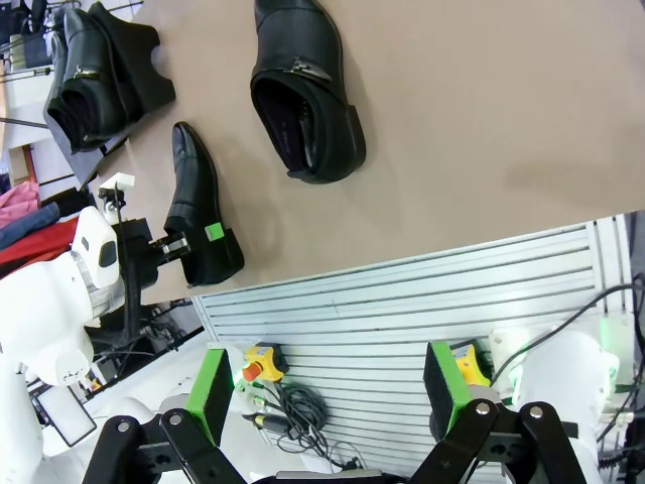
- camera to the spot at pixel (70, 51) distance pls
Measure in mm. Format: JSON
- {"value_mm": 464}
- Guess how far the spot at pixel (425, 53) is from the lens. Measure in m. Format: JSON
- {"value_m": 0.332}
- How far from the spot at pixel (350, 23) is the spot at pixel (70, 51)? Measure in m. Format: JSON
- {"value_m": 0.492}
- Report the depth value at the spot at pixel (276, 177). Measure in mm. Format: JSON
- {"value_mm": 506}
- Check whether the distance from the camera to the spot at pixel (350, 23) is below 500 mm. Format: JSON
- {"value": true}
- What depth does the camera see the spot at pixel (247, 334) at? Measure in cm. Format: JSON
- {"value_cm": 93.8}
